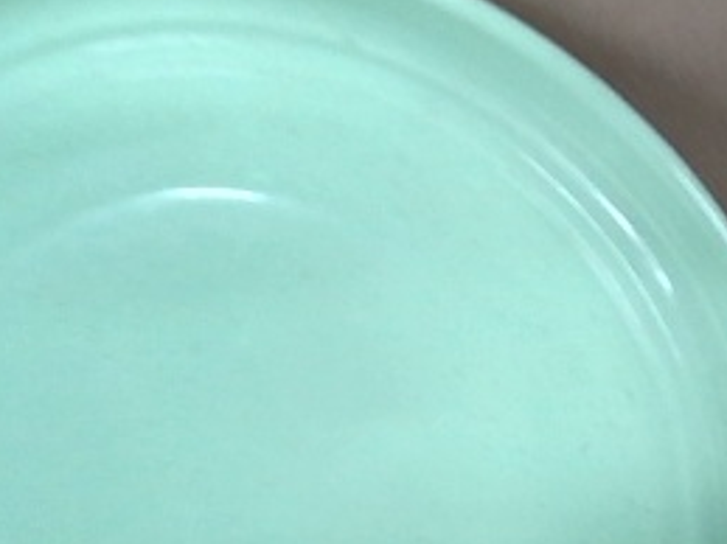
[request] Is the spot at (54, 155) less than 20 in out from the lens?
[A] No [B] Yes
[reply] B
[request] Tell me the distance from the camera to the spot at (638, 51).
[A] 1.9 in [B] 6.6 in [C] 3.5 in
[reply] B
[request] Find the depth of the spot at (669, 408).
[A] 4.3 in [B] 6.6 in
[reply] B
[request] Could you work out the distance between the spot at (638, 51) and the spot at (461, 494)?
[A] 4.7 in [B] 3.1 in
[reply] B
